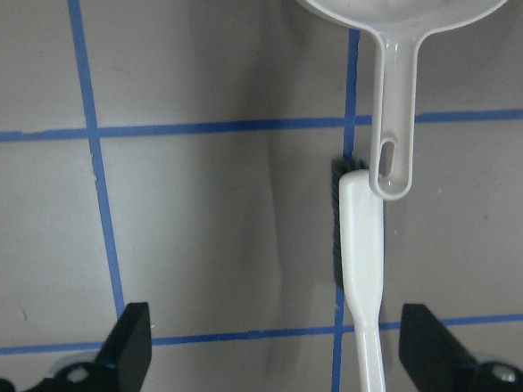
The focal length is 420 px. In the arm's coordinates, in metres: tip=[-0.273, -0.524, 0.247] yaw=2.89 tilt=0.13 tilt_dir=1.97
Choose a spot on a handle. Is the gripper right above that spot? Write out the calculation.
Handle: at (396, 53)
Where the gripper would land: (241, 171)
Gap right in the image ≈ 0.116 m
Gap up in the image ≈ 0.103 m
Image right, in the arm's axes = (cos(yaw), sin(yaw)) = (cos(2.89), sin(2.89)) = (-0.969, 0.249)
Image up, in the arm's axes = (-sin(yaw), cos(yaw)) = (-0.249, -0.969)
Move = gap right × image right + gap up × image up = 0.116 × (-0.969, 0.249) + 0.103 × (-0.249, -0.969) = (-0.138, -0.071) m
New position = tip + move = (-0.273, -0.524) + (-0.138, -0.071) = (-0.411, -0.595) m
Length of the move = √((-0.138)² + (-0.071)²) = 0.155 m
Lined up (within 0.02 m)? 0.155 ≥ 0.02, so no
